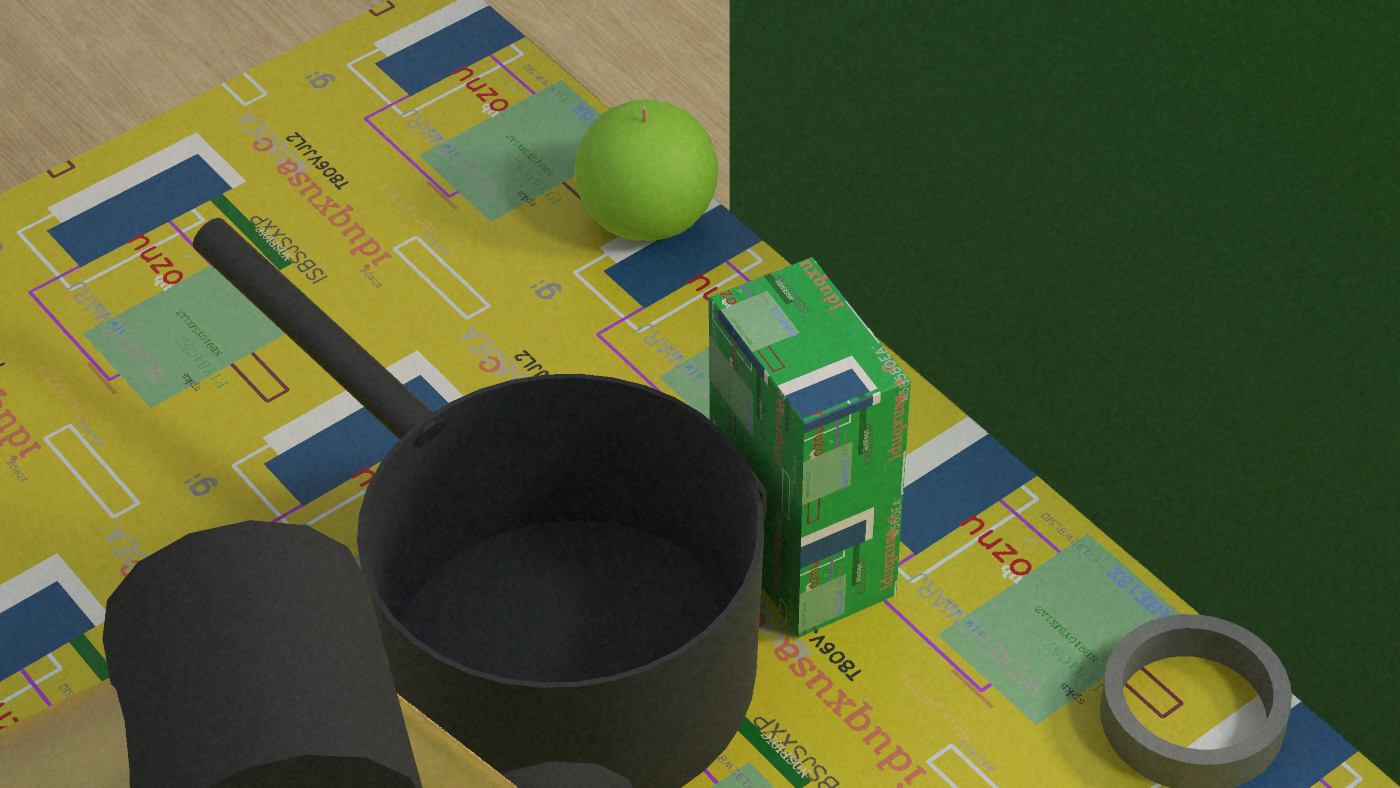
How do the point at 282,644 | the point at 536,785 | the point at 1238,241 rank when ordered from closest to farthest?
the point at 282,644
the point at 536,785
the point at 1238,241

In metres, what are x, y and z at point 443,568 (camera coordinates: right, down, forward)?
(-0.137, 0.093, 1.551)

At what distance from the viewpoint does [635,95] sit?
3.190 m

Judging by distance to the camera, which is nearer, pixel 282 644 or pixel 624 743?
pixel 282 644

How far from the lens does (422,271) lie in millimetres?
1706

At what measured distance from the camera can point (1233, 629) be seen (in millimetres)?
1494

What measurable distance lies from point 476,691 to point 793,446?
0.196m

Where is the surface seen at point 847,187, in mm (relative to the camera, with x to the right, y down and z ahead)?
(107, -150, 2115)

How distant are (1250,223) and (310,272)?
563 millimetres

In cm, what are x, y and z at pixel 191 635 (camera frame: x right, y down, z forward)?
(-18.4, 8.7, 104.9)

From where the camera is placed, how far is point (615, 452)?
5.017 feet

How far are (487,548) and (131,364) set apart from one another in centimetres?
25.3

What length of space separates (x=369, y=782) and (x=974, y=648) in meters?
0.551

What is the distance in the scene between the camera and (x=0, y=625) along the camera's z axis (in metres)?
1.533

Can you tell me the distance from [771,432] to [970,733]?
0.189 meters

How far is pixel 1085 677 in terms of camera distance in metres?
1.504

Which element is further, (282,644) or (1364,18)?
(1364,18)

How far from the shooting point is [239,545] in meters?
1.073

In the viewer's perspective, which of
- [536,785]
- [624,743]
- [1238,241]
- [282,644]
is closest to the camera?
[282,644]

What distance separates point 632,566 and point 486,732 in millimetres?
180

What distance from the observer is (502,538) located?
1565mm

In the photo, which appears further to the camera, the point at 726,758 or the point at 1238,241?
the point at 1238,241

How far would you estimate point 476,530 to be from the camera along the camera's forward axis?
1.554m
